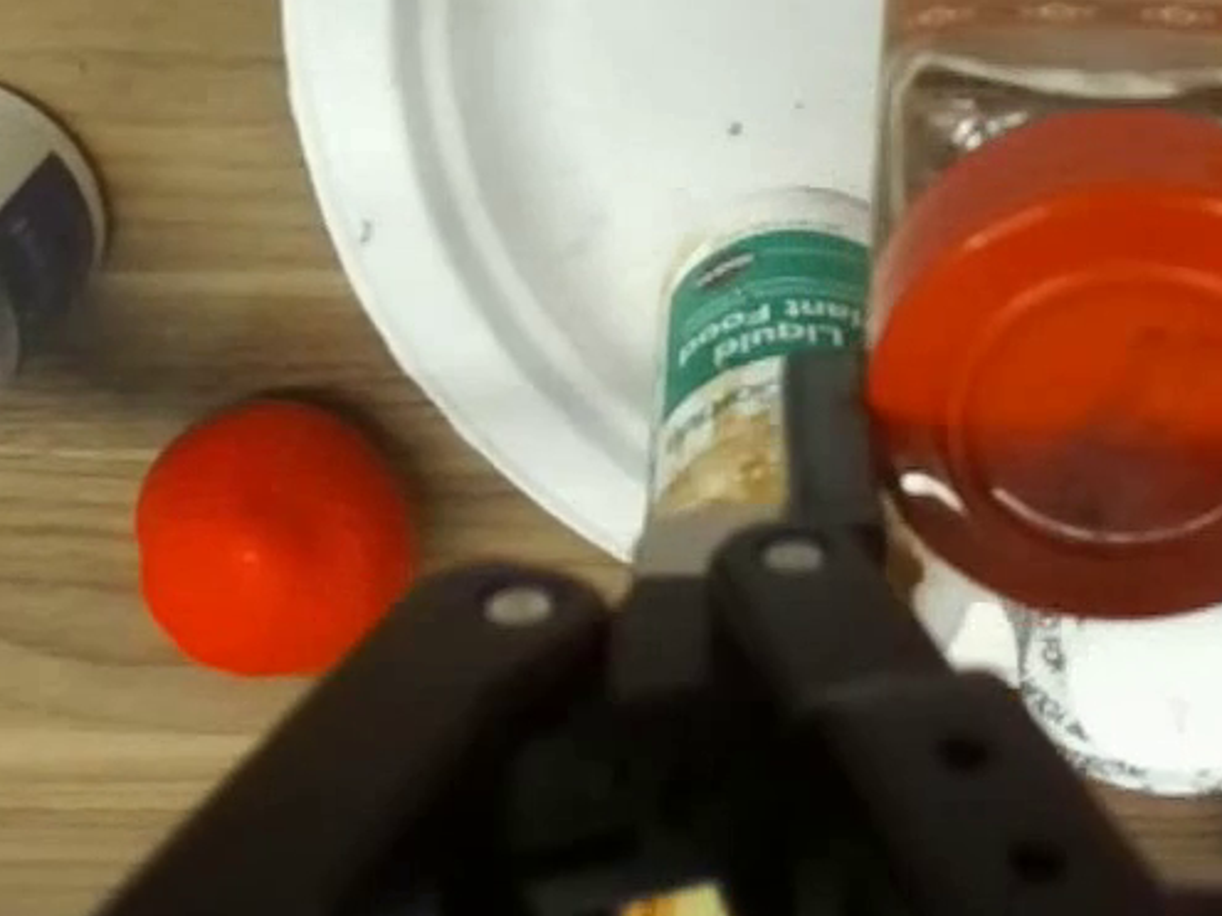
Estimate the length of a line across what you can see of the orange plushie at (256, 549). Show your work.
Real size: about 4.7 cm
Endpoints: (167, 639), (379, 428)
Size in the image = sqrt((379 - 167)^2 + (639 - 428)^2) = 299 px
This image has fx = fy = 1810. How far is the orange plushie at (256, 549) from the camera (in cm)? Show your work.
Depth = focal length * real size / size in the image = 1810 * 4.7 / 299 = 28.5 cm
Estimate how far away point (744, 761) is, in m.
0.12
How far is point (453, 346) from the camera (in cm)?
27.7
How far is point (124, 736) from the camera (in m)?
0.36
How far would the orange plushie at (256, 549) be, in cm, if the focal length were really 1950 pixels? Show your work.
Depth = focal length * real size / size in the image = 1950 * 4.7 / 299 = 30.7 cm
